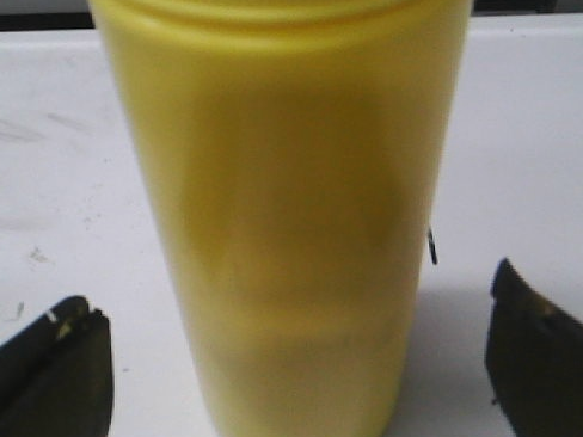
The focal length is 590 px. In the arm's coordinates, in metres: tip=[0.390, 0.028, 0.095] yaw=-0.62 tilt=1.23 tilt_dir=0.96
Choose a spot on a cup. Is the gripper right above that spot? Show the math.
Cup: pixel (282, 36)
Spot straight below the gripper: (298, 333)
Offset right in the image ≈ 0.001 m
Offset up in the image ≈ 0.000 m
Image right, in the arm's axes = (cos(yaw), sin(yaw)) = (cos(-0.62), sin(-0.62)) = (0.814, -0.581)
Image up, in the arm's axes = (-sin(yaw), cos(yaw)) = (0.581, 0.814)
Move = offset right × image right + offset up × image up = 0.001 × (0.814, -0.581) + 0.000 × (0.581, 0.814) = (0.001, -0.001) m
Goal = tip + move = (0.390, 0.028) + (0.001, -0.001) = (0.391, 0.027) m
Distance to move = √(0.001² + (-0.001)²) = 0.001 m
Lined up (within 0.02 m)? 0.001 < 0.02, so yes
